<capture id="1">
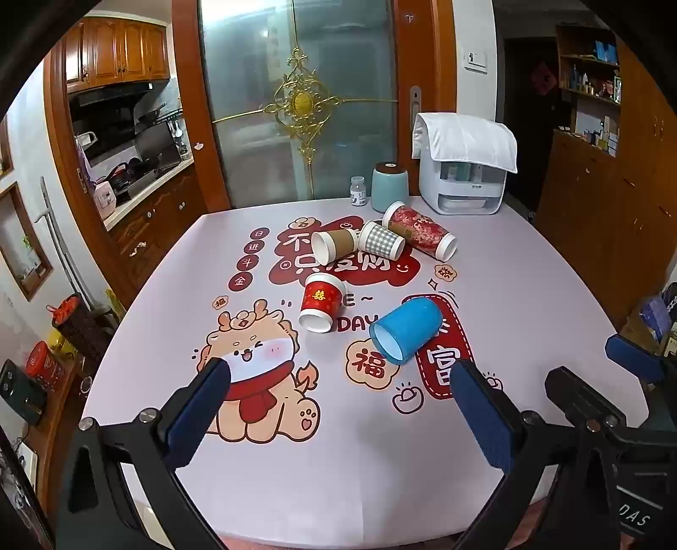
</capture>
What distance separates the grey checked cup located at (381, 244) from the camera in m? Around 0.545 meters.
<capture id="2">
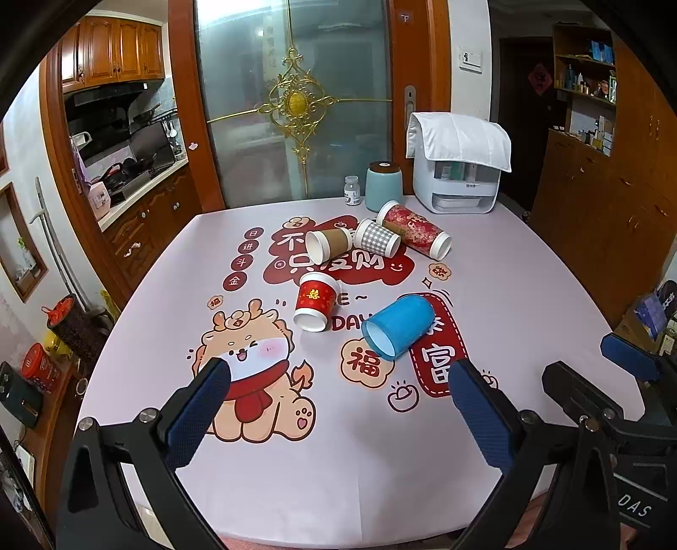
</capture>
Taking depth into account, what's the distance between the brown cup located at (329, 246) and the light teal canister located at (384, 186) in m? Roughly 0.287 meters in a straight line.
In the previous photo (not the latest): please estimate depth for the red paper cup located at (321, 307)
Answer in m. Depth: 0.402 meters.
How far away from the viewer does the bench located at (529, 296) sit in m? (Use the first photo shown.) It's about 0.452 meters away.
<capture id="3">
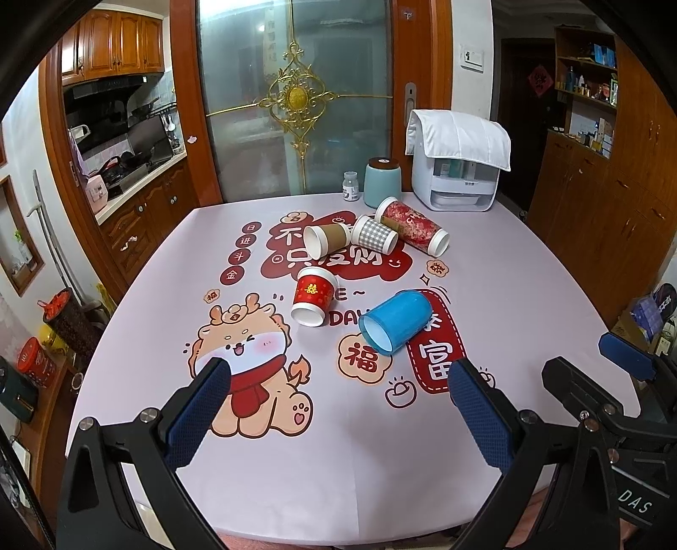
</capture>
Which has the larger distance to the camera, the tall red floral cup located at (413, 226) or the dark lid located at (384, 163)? The dark lid sits farther back.
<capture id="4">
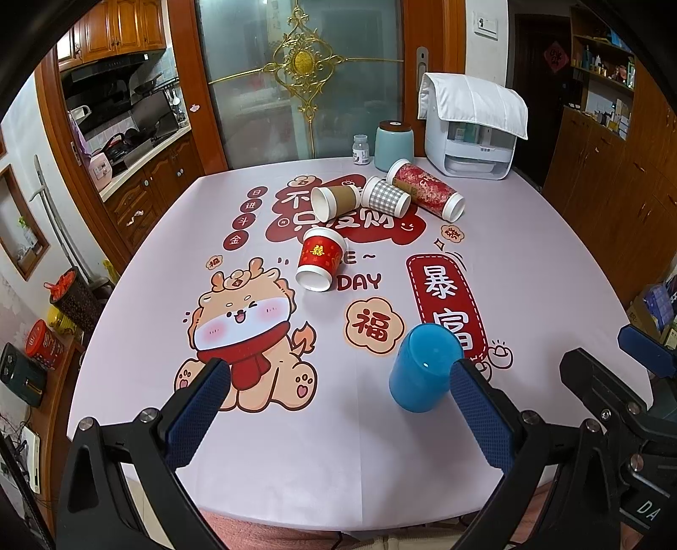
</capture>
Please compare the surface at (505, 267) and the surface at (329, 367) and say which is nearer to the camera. It looks like the surface at (329, 367) is nearer.
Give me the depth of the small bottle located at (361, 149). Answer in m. It's roughly 0.683 meters from the lens.
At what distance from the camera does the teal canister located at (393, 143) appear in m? 0.601 meters, roughly.
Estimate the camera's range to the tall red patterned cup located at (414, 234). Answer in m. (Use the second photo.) I'd estimate 0.551 meters.
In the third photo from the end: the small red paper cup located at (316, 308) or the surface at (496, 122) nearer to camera The small red paper cup located at (316, 308) is nearer.
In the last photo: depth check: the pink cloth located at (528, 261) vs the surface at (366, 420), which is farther I'd go with the pink cloth located at (528, 261).
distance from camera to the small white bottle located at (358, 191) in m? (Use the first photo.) 0.759 meters from the camera.
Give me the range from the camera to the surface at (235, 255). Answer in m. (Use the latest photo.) About 0.480 meters.
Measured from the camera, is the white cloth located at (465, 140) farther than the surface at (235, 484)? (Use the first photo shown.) Yes.
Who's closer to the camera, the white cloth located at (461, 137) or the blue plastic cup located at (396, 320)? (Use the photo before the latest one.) The blue plastic cup, I think.
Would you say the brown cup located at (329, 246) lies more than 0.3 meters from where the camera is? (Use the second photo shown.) Yes.
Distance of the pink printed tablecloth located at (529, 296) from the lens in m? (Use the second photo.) Close to 0.457 meters.
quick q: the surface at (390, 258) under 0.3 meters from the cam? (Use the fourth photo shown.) No.
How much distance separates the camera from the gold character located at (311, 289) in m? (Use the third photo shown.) 0.410 meters.
